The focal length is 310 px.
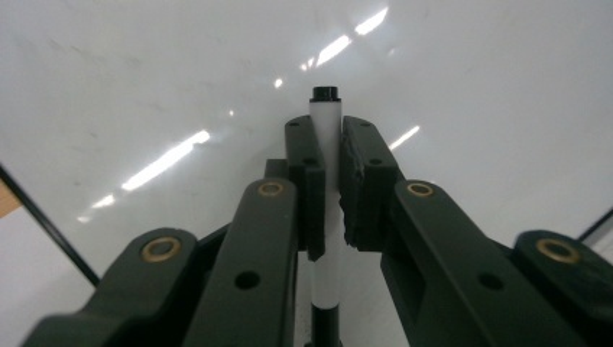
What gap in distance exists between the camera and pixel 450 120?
0.134 meters

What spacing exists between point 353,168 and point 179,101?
0.219 ft

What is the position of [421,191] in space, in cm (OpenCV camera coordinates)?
(3.0, 0.5, 8.2)

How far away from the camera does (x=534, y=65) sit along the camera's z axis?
0.142 metres

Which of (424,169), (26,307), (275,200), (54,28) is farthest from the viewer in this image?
(26,307)

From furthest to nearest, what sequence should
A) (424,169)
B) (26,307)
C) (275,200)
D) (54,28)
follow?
(26,307) > (424,169) > (54,28) > (275,200)

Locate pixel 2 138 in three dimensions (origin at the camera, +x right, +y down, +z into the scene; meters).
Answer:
(-0.099, -0.012, 0.101)

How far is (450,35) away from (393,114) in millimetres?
43

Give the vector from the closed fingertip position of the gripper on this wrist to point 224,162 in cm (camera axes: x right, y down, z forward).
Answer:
(-3.5, 0.1, 0.8)

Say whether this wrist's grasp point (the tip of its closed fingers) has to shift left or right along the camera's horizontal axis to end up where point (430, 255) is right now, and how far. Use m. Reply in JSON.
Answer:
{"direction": "right", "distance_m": 0.020}

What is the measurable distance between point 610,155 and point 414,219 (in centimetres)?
15.1

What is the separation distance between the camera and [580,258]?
0.199 feet

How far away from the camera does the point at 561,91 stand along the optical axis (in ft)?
0.476

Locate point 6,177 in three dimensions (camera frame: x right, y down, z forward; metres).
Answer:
(-0.098, 0.001, 0.102)

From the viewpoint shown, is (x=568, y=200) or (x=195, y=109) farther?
(x=568, y=200)

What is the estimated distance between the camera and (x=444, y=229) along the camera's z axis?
67mm

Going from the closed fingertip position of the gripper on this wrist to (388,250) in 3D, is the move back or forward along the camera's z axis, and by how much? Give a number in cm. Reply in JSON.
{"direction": "back", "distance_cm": 2.1}

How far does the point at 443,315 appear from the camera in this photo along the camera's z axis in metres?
0.057

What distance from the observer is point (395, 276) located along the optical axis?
81 mm

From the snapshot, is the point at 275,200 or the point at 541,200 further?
the point at 541,200

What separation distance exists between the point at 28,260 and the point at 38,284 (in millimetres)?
27

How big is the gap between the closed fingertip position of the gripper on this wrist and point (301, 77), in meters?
0.035

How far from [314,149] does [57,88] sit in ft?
0.292

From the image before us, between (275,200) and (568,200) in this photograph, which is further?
(568,200)

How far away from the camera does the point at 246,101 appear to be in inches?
4.59

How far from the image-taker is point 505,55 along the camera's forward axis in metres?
0.138
